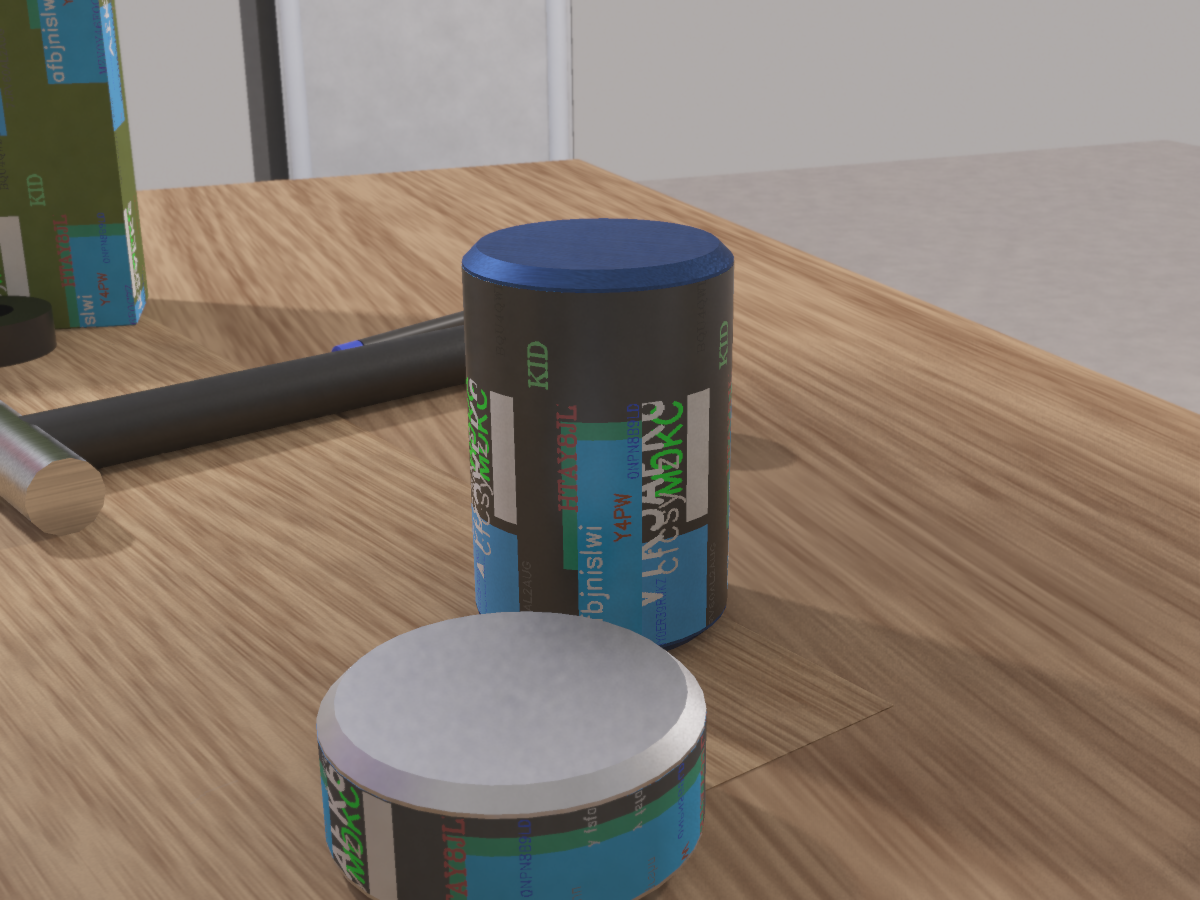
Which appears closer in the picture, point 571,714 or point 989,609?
point 571,714

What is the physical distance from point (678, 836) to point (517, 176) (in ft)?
2.95

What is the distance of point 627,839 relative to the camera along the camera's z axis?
304 mm

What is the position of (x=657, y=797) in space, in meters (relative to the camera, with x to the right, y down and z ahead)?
(0.012, 0.070, 0.306)

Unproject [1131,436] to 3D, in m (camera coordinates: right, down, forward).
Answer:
(0.206, -0.005, 0.588)

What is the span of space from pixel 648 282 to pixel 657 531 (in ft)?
0.22

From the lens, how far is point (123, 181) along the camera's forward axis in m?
0.74

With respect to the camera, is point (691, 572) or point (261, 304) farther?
point (261, 304)

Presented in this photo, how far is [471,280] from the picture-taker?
0.40 metres

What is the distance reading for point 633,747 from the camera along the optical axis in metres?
0.31

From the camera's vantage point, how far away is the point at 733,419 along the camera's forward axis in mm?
612

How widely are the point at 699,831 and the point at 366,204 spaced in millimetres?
796

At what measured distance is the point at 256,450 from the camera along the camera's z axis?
1.909 feet

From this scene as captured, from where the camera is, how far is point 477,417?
1.346 ft

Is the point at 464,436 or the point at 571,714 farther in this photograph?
the point at 464,436

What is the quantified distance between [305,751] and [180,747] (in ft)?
0.10

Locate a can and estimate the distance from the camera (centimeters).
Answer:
(601, 422), 38.9 centimeters

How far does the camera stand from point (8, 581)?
1.544ft
